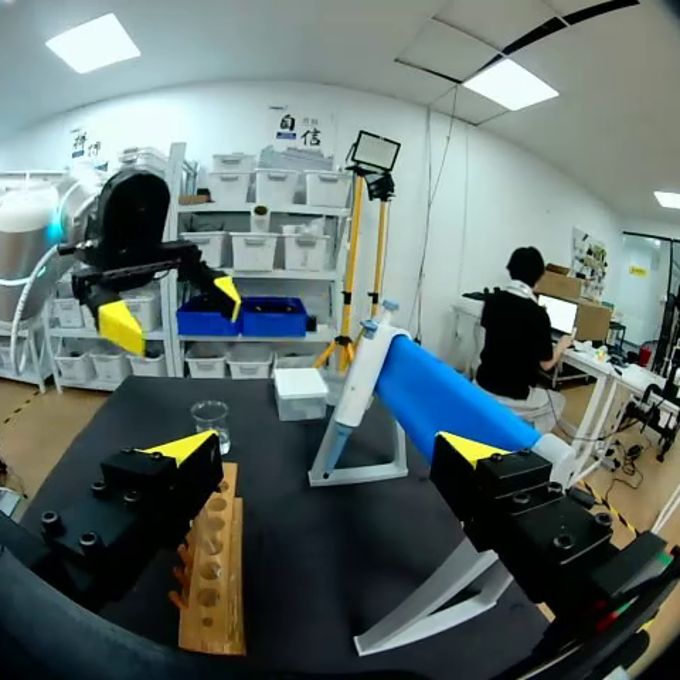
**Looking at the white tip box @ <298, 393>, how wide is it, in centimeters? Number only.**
10.8

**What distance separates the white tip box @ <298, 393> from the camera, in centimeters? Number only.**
60.3

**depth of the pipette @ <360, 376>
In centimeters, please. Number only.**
31.6

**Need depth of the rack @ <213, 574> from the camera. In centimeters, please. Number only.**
18.7

